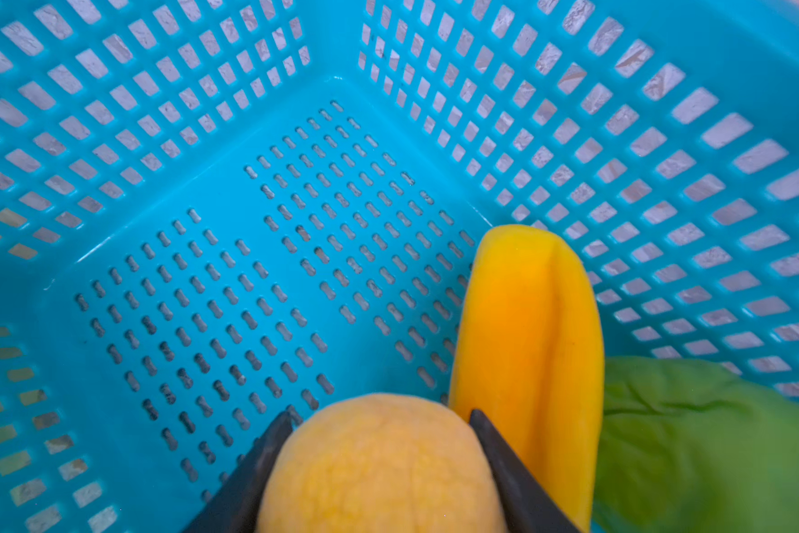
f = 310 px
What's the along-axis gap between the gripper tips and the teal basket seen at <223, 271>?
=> approx. 7.3 centimetres
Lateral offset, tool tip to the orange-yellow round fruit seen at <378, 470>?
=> 0.1 centimetres right
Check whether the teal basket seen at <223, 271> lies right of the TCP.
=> no
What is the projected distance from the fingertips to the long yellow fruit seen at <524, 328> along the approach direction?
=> approx. 2.1 centimetres
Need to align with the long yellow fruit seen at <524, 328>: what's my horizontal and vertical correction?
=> 5.2 centimetres right, 1.8 centimetres up
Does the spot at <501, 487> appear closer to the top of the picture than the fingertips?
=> no
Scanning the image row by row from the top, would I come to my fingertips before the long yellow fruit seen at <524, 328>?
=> no
